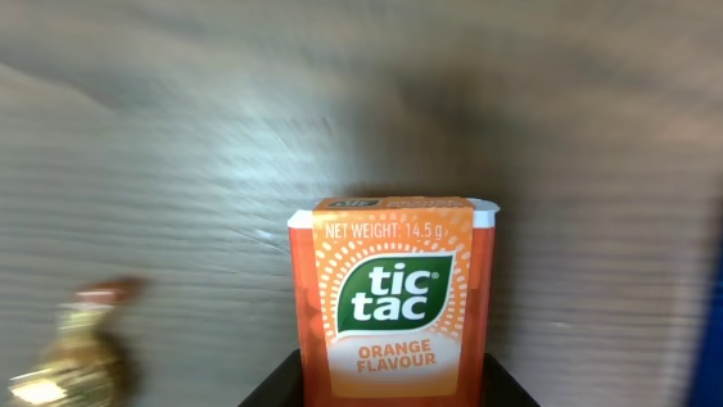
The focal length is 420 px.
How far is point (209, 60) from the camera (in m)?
0.108
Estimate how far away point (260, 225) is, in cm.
11.5
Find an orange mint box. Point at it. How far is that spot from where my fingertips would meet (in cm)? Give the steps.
Where the fingertips would meet: at (385, 379), depth ~ 9.6 cm
Orange mint box: at (391, 252), depth ~ 7.2 cm
Forward = object depth - fingertip depth = 7.2 - 9.6 = -2.4 cm
Right of the fingertips ~ 0.1 cm
Down from the fingertips ~ -3.1 cm
Straight-line distance = sqrt(forward**2 + right**2 + down**2) = sqrt((-2.4)**2 + 0.1**2 + (-3.1)**2) = 3.9 cm
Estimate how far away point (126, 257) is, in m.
0.115
